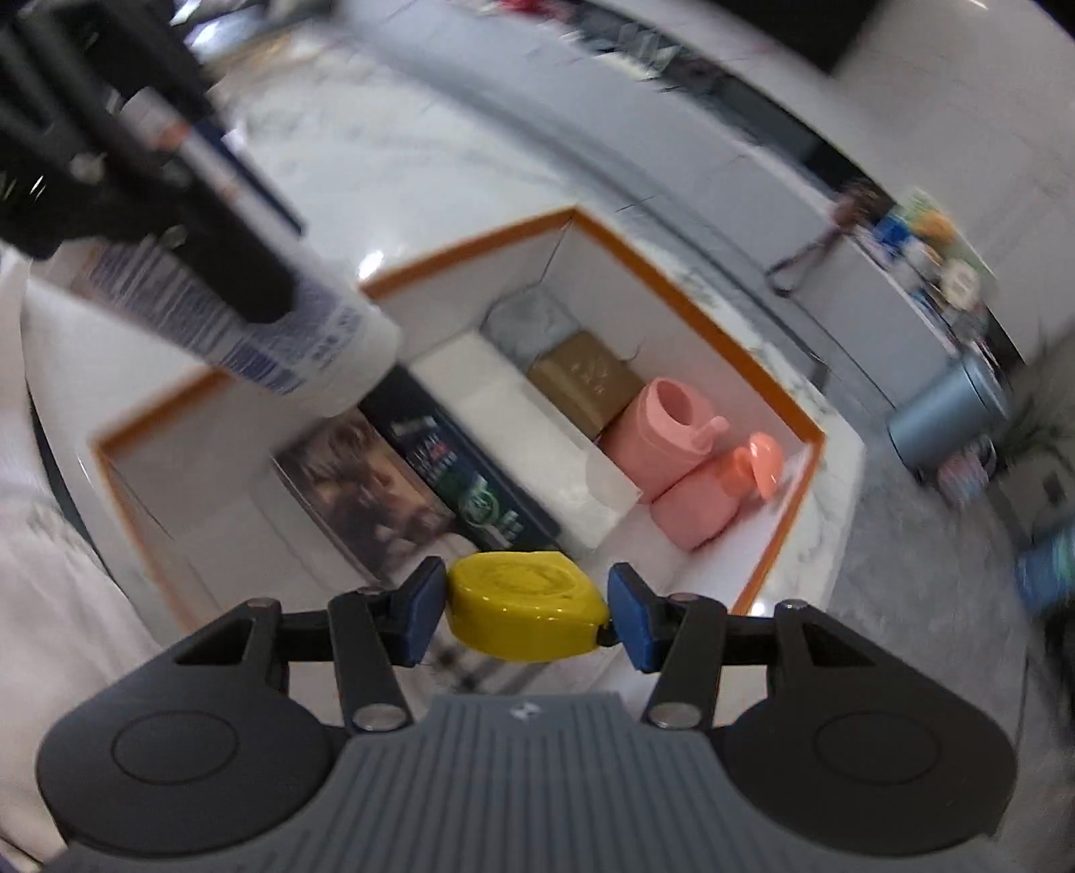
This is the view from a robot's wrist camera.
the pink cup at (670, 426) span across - 7 centimeters
